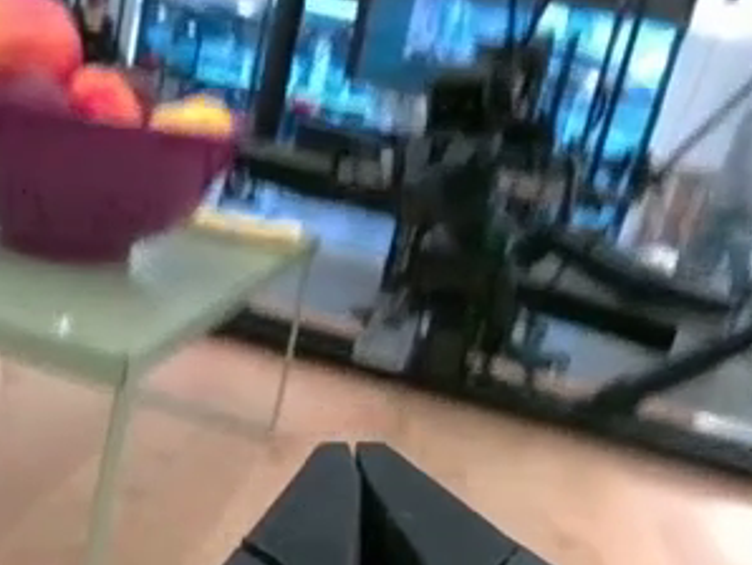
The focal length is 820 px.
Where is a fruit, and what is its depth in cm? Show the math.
Pixel: (104, 89)
Endpoints: (69, 95), (135, 95)
Apparent span = 135 − 69 = 66 px
Actual span ≈ 2.9 cm
Distance from the camera = focal length × actual span / apparent span = 820 × 2.9 / 66 = 36.0 cm
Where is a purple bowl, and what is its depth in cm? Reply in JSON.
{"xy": [82, 185], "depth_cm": 33.7}
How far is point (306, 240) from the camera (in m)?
0.537
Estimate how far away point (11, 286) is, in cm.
32.3
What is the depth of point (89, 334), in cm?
28.9
